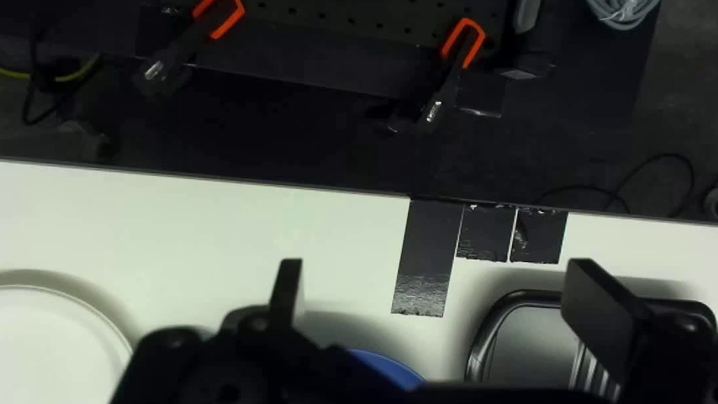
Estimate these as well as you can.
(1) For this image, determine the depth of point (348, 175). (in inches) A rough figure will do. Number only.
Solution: 44
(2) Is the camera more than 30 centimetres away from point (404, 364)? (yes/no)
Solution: yes
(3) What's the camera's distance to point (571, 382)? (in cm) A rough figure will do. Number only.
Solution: 48
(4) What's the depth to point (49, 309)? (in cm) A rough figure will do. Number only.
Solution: 38
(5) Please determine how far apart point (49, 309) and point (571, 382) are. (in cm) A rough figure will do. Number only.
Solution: 48
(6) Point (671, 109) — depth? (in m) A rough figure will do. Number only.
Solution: 1.24
